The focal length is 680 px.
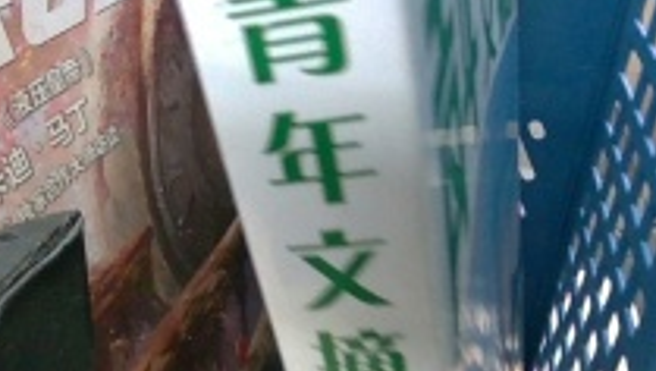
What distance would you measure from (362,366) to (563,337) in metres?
0.209

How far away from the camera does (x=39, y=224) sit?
8.7 centimetres

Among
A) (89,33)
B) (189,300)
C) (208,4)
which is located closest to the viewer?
(208,4)

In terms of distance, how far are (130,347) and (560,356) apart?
17.0 centimetres

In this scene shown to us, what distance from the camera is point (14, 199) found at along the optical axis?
0.401 feet

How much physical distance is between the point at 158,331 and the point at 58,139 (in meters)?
0.058

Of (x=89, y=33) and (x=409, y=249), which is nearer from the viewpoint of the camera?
(x=409, y=249)

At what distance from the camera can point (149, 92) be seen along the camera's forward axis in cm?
16.5

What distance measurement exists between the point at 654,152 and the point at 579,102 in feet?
0.250

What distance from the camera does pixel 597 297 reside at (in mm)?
219

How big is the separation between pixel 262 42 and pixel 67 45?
0.098 metres

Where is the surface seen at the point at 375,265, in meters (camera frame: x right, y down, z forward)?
(0.004, 0.007, 0.061)

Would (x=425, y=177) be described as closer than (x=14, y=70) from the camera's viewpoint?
Yes

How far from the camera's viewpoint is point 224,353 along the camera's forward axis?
0.659 feet

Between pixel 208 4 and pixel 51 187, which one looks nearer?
pixel 208 4

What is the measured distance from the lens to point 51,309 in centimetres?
8.2

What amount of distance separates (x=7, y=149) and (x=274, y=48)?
0.087 metres

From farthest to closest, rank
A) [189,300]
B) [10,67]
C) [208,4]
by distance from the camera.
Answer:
1. [189,300]
2. [10,67]
3. [208,4]

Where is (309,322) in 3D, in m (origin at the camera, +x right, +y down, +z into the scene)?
(-0.002, 0.013, 0.065)

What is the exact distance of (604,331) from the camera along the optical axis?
0.673ft

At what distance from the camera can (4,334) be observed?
0.235 ft

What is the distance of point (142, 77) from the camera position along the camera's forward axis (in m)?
0.162

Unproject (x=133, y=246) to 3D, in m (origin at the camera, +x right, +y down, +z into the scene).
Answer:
(-0.045, 0.014, 0.158)
